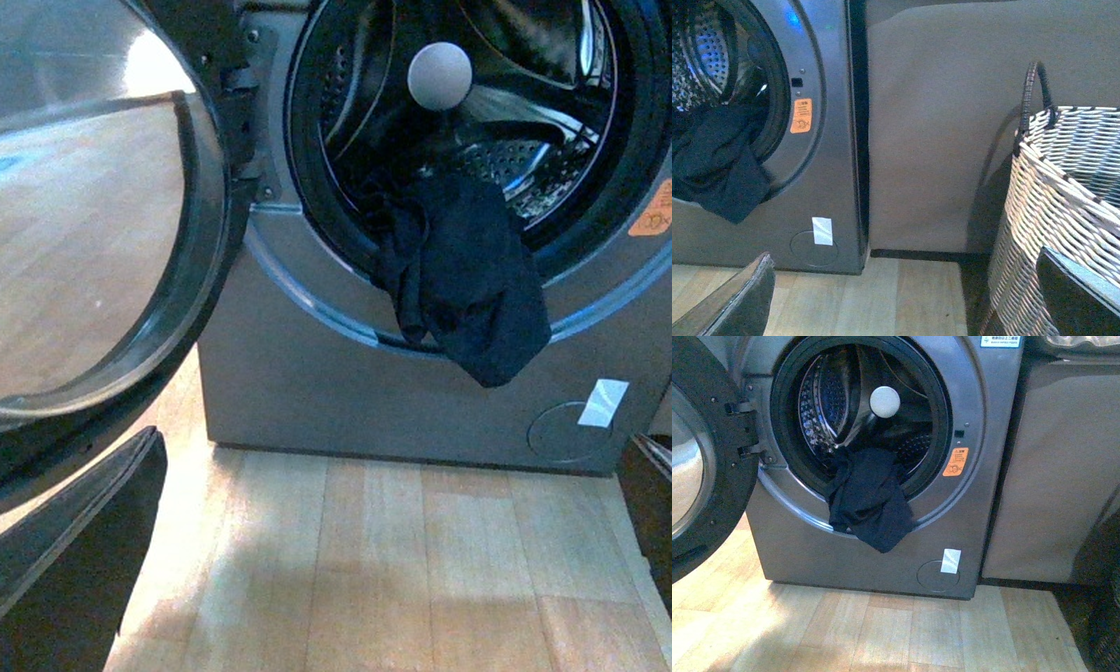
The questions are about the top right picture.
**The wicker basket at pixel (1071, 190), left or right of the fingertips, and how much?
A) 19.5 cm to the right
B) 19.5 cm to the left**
A) 19.5 cm to the right

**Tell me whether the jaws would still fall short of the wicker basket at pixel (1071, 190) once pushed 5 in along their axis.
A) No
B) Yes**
B) Yes

